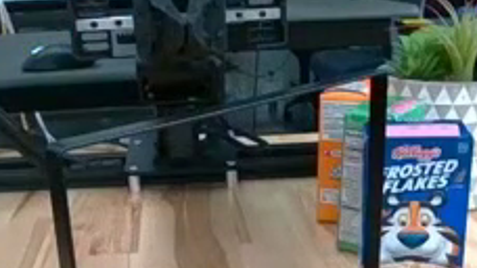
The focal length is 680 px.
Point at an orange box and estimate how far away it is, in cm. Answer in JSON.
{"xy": [342, 97], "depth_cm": 60.7}
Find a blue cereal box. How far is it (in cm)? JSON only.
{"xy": [429, 147], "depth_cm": 47.0}
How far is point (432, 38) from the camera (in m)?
0.634
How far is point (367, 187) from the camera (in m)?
0.468
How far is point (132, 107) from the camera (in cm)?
110.2
